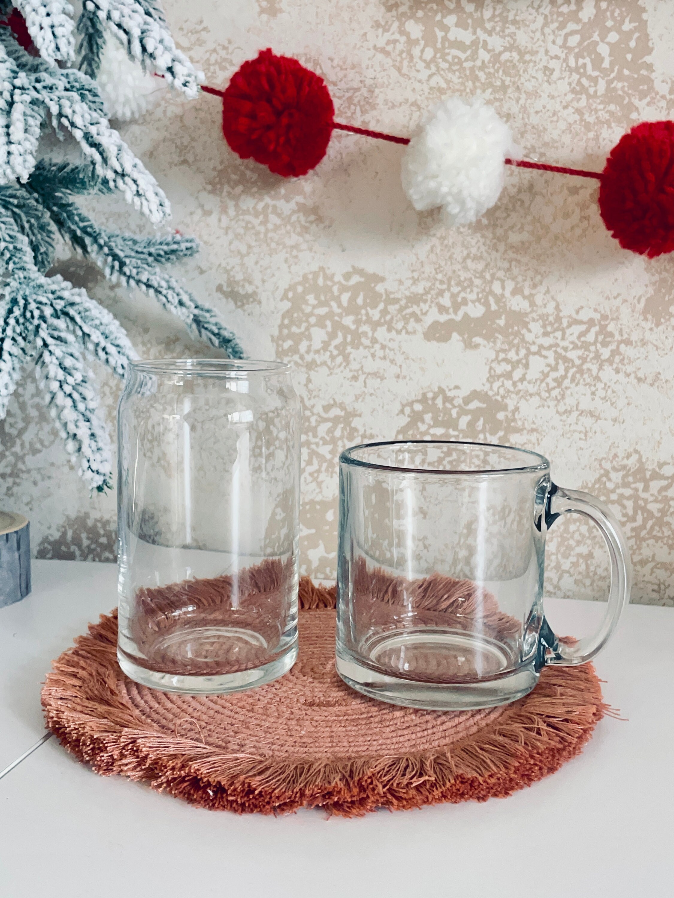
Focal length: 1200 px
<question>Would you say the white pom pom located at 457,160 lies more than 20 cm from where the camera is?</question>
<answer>yes</answer>
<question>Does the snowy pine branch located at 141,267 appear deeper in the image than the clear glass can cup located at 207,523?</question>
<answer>yes</answer>
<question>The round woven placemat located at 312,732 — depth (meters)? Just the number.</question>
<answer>0.463</answer>
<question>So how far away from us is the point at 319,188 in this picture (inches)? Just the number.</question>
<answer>24.6</answer>
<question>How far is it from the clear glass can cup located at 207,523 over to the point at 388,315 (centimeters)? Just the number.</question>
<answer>16.5</answer>
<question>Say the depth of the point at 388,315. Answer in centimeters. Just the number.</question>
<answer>63.0</answer>
